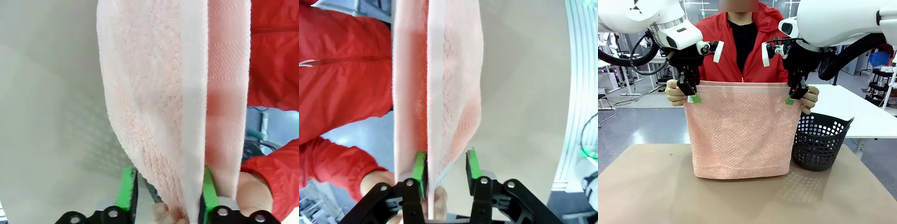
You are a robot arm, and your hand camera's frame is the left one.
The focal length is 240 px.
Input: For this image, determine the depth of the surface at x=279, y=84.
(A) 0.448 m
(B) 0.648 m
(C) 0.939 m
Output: A
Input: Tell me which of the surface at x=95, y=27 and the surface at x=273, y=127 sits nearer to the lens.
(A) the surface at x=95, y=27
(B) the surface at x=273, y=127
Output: A
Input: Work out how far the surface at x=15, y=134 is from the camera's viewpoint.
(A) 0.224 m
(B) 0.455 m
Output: B
